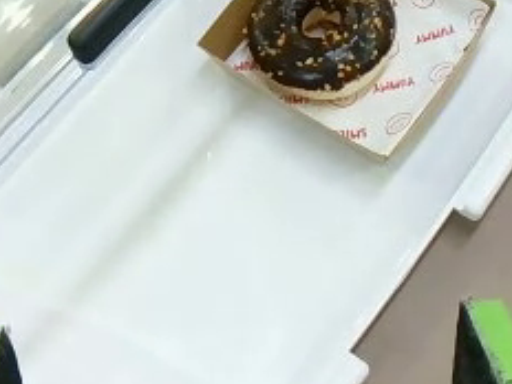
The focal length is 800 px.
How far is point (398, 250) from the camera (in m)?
0.435
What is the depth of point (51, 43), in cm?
31.4
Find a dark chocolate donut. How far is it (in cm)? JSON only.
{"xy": [321, 25], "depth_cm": 49.4}
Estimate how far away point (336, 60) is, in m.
0.479
